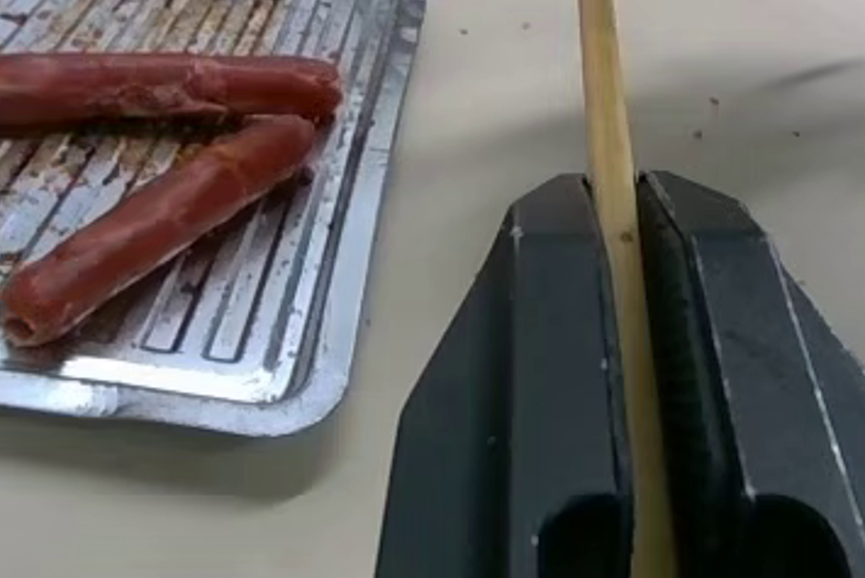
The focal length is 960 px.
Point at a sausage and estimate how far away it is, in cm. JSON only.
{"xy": [49, 296], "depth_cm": 18.4}
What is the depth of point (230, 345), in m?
0.205
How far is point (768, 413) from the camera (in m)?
0.063
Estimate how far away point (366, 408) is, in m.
0.211
